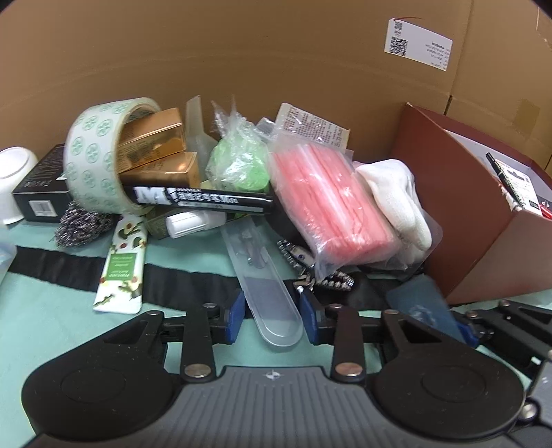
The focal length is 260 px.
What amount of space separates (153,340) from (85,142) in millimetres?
133

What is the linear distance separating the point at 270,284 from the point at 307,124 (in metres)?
0.166

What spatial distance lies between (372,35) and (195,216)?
0.758 feet

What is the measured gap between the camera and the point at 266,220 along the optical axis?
0.216 meters

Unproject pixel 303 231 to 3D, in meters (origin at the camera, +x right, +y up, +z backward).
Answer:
(0.018, 0.001, -0.149)

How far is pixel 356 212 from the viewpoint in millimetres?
159

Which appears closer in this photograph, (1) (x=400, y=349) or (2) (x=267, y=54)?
(1) (x=400, y=349)

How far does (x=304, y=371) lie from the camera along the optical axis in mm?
61

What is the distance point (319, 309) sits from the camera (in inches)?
4.13

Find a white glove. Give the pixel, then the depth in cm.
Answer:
(397, 200), 16.1 cm

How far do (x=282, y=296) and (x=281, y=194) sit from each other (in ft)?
0.222

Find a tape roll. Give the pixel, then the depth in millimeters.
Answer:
(92, 151), 125 millimeters

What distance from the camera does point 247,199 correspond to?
0.168 meters

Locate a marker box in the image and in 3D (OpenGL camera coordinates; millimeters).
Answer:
(200, 200), at (-49, 23, -167)

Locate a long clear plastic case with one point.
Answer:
(265, 286)

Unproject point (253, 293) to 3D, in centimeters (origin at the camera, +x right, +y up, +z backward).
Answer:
(-1.3, -4.0, -17.1)

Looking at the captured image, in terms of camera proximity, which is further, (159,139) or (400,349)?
(159,139)

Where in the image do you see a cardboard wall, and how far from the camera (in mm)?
(276, 69), 207 mm

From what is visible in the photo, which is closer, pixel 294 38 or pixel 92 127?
pixel 92 127

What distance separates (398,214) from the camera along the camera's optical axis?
0.158 meters

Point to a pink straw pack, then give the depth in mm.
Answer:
(331, 203), 158 mm

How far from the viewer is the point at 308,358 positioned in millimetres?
141

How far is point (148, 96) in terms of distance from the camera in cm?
21.8
